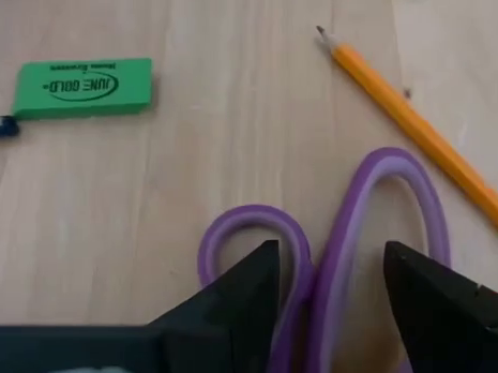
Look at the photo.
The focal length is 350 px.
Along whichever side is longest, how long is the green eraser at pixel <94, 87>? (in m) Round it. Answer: 0.05 m
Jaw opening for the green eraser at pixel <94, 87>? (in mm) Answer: 20 mm
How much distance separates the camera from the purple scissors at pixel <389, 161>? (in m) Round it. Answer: 0.12 m
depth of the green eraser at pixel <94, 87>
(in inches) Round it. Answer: 5 in
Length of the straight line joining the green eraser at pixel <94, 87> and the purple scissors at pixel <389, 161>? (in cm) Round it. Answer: 11 cm
